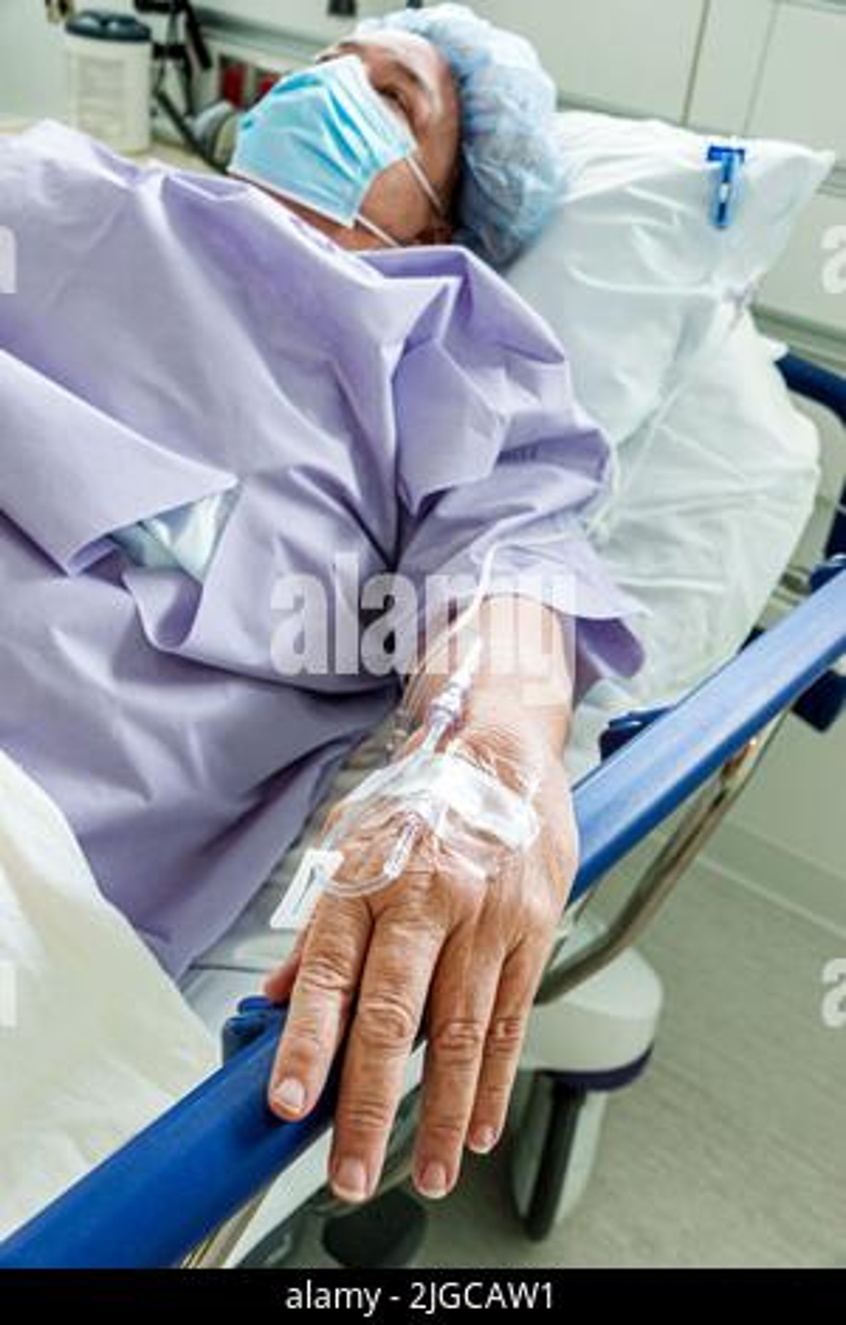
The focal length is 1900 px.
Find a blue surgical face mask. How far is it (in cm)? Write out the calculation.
Pixel: (325, 142)
Edges: (243, 119), (430, 184)
Size in pixels = sqrt((430 - 243)^2 + (184 - 119)^2) = 198 px
Actual size: about 13.8 cm
Distance from the camera = focal length * actual size / size in pixels = 1900 * 13.8 / 198 = 132.4 cm
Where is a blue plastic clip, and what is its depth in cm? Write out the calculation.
Pixel: (726, 181)
Edges: (723, 229), (728, 145)
Size in pixels = sqrt((728 - 723)^2 + (229 - 145)^2) = 84 px
Actual size: about 6.2 cm
Distance from the camera = focal length * actual size / size in pixels = 1900 * 6.2 / 84 = 140.2 cm
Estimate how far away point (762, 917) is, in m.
1.863
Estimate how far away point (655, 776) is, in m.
0.982
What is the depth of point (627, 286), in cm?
140.2
